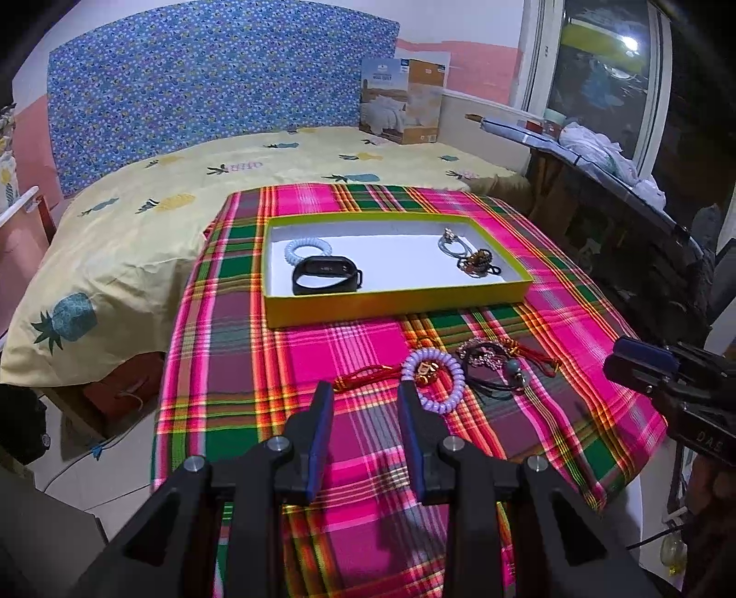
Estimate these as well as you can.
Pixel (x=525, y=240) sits 16.9in from the camera.
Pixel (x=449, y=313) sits 10.6in from the camera.
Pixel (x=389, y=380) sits 8.2in from the camera.
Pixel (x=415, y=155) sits 44.9in from the camera.
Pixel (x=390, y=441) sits 6.7in from the camera.
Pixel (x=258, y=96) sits 40.3in from the camera.
